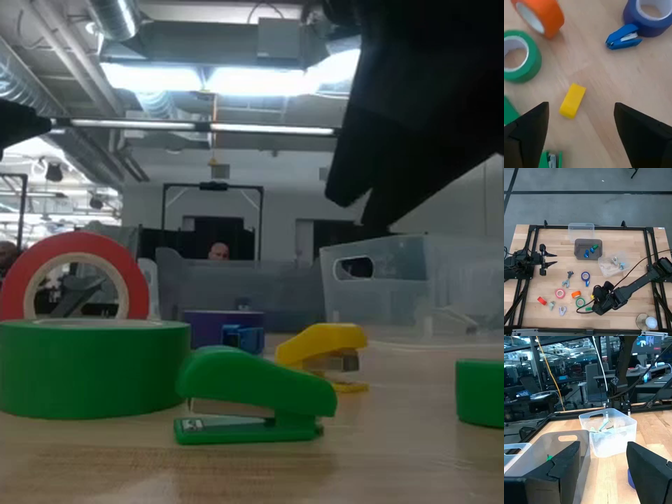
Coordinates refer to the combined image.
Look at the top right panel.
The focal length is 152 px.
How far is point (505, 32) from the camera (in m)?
0.178
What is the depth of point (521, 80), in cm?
18.0
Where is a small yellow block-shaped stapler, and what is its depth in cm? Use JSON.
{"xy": [572, 100], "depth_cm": 16.3}
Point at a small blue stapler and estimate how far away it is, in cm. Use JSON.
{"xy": [624, 37], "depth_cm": 18.0}
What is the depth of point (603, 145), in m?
0.171
